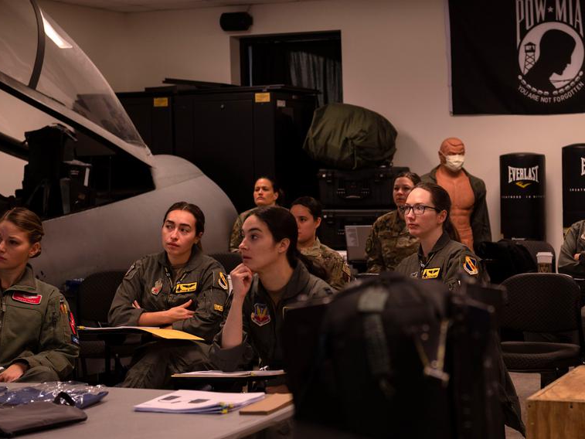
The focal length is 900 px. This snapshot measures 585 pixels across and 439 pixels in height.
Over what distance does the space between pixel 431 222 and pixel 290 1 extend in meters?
5.89

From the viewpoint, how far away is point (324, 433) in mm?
1599

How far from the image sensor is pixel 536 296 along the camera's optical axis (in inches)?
208

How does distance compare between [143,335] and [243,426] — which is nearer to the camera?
[243,426]

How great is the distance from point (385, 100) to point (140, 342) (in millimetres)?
5433

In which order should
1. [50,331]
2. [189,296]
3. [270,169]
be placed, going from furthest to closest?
[270,169] > [189,296] > [50,331]

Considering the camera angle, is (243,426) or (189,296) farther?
(189,296)

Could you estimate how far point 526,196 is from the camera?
8.44 meters

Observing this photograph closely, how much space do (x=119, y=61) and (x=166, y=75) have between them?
0.59 m

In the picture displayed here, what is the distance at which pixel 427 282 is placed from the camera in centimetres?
178

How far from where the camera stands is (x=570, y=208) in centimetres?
834

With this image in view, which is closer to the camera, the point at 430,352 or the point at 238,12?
the point at 430,352

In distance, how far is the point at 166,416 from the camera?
2723mm

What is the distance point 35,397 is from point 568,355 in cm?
326

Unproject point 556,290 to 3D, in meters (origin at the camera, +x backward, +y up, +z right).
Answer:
(-5.27, -0.42, 1.55)

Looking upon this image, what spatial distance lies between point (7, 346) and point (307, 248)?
8.13 ft

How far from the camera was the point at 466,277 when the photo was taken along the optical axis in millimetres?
1740

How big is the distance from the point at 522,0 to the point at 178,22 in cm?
377

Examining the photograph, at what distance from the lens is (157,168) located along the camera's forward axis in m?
7.01

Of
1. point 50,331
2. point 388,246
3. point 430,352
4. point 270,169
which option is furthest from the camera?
point 270,169

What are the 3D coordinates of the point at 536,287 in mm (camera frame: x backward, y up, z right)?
(-5299, -404, 1444)

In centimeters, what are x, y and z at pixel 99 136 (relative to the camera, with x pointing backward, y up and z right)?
(-573, 53, -123)

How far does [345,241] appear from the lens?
321 inches
